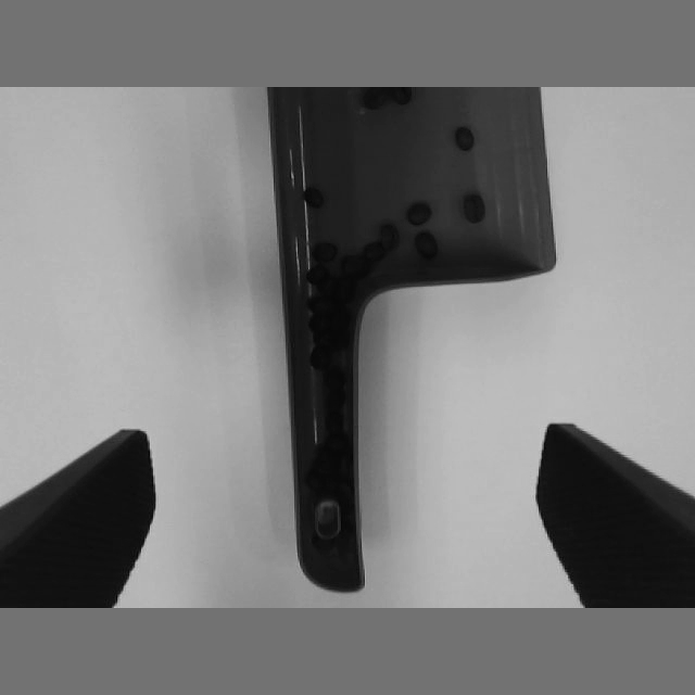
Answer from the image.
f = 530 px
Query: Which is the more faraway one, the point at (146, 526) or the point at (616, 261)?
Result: the point at (616, 261)
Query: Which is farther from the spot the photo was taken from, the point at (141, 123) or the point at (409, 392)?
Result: the point at (409, 392)
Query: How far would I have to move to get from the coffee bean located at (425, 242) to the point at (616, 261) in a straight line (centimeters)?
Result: 8.9 cm
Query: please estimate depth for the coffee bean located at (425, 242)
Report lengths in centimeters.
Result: 22.3 cm
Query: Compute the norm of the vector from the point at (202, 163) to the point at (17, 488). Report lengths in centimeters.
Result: 16.9 cm
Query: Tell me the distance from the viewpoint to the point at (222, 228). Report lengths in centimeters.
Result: 21.7 cm
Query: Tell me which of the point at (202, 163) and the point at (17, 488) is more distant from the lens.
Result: the point at (17, 488)
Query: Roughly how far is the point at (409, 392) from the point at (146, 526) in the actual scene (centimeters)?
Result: 15.4 cm
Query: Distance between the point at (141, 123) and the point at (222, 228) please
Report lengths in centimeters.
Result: 4.7 cm
